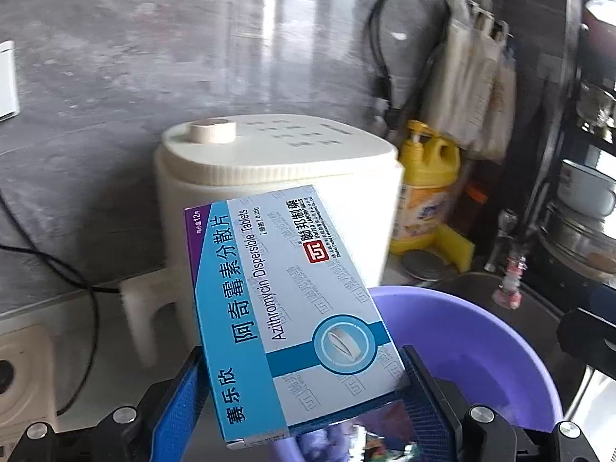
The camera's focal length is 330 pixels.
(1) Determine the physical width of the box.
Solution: 2.3 inches
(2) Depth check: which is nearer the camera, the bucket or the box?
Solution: The box
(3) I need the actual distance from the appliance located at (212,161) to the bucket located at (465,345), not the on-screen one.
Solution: 9.4 inches
